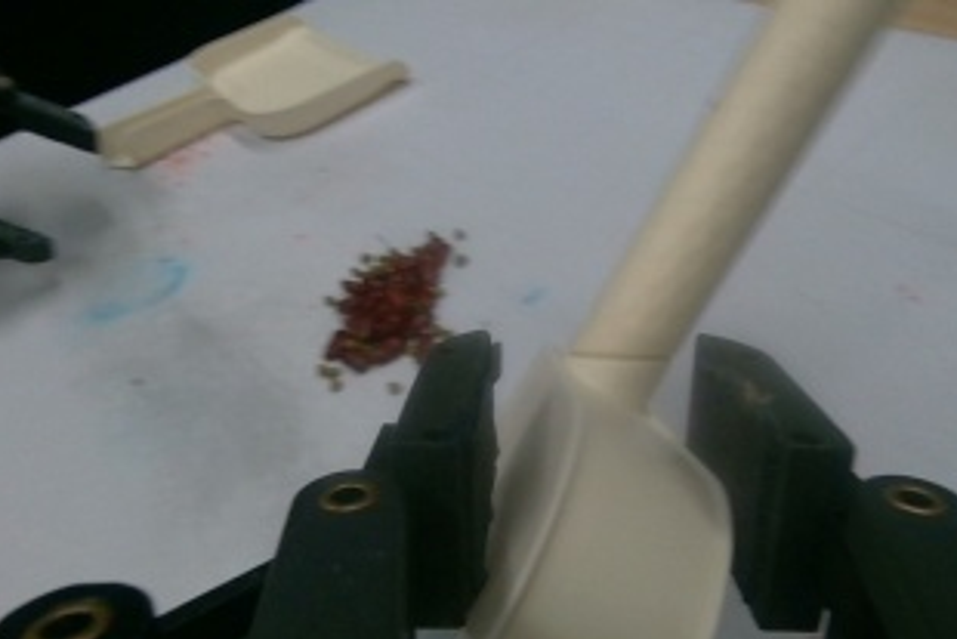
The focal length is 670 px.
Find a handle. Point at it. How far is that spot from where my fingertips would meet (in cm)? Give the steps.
Where the fingertips would meet: at (592, 409), depth ~ 11.2 cm
Handle: at (183, 118), depth ~ 43.1 cm
Ahead = object depth - fingertip depth = 43.1 - 11.2 = 31.9 cm
Right of the fingertips ~ -23.8 cm
Down from the fingertips ~ -16.9 cm
Total distance = sqrt(ahead**2 + right**2 + down**2) = sqrt(31.9**2 + (-23.8)**2 + (-16.9)**2) = 43.2 cm
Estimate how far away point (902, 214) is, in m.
0.267
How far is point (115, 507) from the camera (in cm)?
24.1
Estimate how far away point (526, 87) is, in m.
0.403
